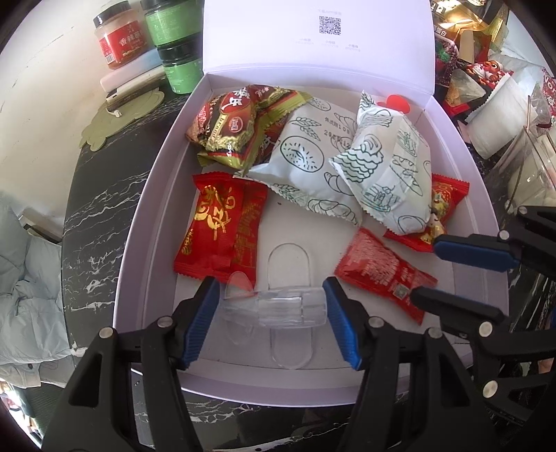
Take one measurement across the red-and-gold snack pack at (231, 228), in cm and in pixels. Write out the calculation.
Physical size ≈ 4.3 cm
Endpoints: (191, 222), (258, 232)
Apparent size = √((258 - 191)² + (232 - 222)²) = 68 px
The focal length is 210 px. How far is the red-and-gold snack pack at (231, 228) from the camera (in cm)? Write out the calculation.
Distance = focal length × physical size / apparent size = 210 × 4.3 / 68 = 13.3 cm
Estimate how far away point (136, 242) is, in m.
0.09
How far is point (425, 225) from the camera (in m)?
0.11
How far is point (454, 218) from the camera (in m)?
0.13
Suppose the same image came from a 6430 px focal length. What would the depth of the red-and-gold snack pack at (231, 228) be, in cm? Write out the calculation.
Distance = focal length × physical size / apparent size = 6430 × 4.3 / 68 = 406.6 cm
